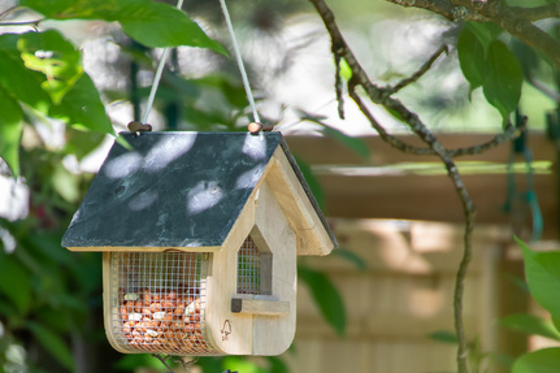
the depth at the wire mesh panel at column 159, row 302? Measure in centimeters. Looks like 117.5 centimeters.
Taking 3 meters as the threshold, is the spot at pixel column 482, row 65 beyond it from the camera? no
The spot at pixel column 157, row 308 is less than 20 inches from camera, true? no
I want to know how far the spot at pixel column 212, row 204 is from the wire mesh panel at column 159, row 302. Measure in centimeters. It comes to 11.6 centimeters.
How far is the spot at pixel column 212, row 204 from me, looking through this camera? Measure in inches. 44.1 inches.
